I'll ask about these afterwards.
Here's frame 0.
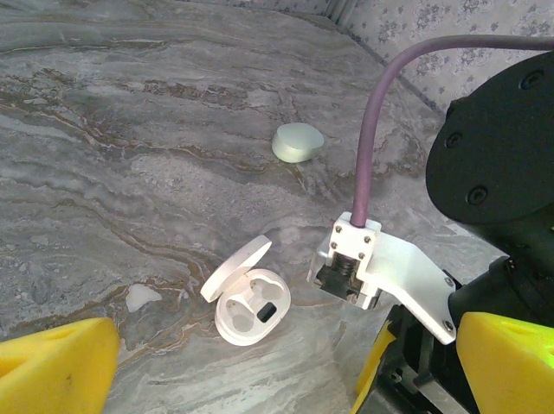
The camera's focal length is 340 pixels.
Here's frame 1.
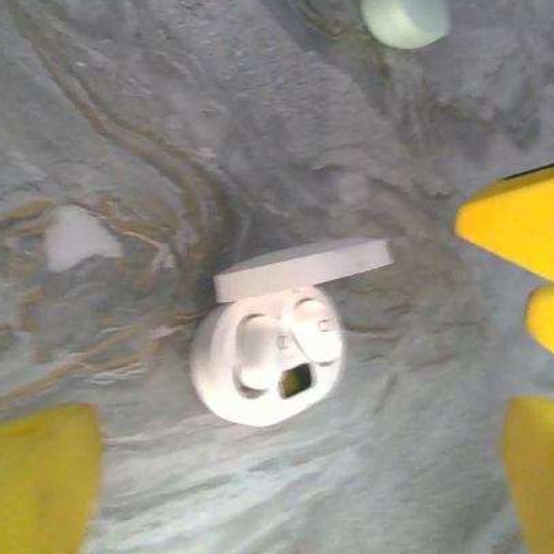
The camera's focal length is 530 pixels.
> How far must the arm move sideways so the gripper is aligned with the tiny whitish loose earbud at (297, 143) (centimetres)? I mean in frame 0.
The lateral move that lines the hand up with the tiny whitish loose earbud at (297, 143) is 1.2 centimeters to the right.
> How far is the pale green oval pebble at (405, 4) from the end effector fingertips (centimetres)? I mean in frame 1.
From the end effector fingertips to the pale green oval pebble at (405, 4) it is 23.8 centimeters.
